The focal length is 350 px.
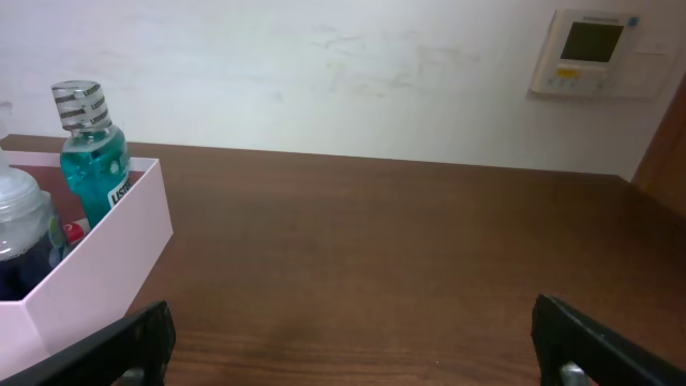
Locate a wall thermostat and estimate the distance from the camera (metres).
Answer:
(600, 54), 0.543 metres

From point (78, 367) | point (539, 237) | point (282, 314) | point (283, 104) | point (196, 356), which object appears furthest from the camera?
point (283, 104)

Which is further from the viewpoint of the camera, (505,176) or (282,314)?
(505,176)

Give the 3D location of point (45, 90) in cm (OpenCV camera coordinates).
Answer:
(-48.2, -16.6, 56.4)

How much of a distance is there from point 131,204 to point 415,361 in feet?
0.886

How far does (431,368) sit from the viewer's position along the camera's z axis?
10.77 inches

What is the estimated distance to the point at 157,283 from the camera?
1.072 feet

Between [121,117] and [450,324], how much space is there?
60.0cm

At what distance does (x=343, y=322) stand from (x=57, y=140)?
1.974ft

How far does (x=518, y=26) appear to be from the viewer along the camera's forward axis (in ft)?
1.738

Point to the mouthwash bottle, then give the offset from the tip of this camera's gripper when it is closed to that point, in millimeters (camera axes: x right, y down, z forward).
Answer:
(92, 150), offset (-190, -66, 170)

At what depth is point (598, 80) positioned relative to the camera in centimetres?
56.5

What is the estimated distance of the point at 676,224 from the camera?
516 millimetres

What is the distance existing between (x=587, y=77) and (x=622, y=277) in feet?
1.114

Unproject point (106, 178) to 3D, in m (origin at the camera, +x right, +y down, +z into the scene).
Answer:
(-0.187, -0.011, 0.277)

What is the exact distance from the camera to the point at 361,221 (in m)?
0.450

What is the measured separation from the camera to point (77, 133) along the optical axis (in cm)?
26.3

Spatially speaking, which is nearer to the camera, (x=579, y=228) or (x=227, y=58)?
(x=579, y=228)

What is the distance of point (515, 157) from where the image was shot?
0.641 m
